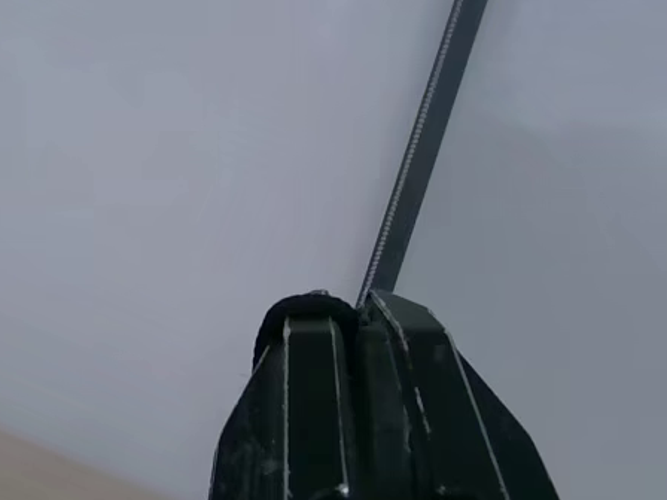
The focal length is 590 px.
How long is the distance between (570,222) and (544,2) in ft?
0.772

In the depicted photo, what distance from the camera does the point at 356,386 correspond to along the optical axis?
0.078 m

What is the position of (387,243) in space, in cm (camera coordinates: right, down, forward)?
(6.1, -0.7, 68.1)

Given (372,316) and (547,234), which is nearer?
(372,316)

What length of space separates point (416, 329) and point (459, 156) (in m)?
0.613

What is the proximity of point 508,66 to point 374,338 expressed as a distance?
63.3 centimetres

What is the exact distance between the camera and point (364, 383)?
0.249 ft

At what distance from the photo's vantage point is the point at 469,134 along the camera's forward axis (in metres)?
0.664

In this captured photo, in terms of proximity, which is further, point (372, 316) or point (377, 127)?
point (377, 127)

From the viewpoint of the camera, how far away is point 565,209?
2.133 ft

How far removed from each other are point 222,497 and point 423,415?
2.4cm

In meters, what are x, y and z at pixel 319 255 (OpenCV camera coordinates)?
(-0.017, 0.006, 0.650)

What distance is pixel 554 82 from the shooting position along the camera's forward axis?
643 mm

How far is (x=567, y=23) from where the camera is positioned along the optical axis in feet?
2.089

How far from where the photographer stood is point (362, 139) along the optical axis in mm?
643

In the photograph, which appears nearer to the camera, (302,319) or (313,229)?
(302,319)

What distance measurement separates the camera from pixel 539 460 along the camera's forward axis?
6.5 cm
